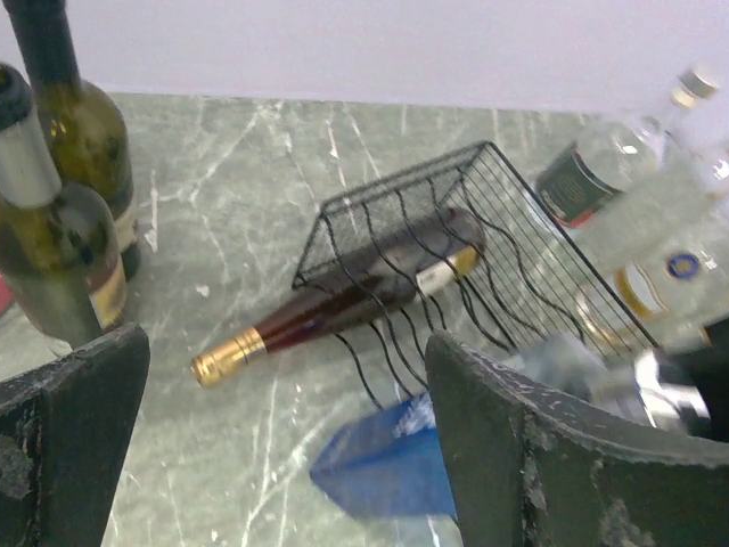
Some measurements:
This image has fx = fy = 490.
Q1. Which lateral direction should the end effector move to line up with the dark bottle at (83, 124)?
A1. left

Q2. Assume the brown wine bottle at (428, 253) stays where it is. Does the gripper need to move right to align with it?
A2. Yes.

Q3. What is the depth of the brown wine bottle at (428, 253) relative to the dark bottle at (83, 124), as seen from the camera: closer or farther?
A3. farther

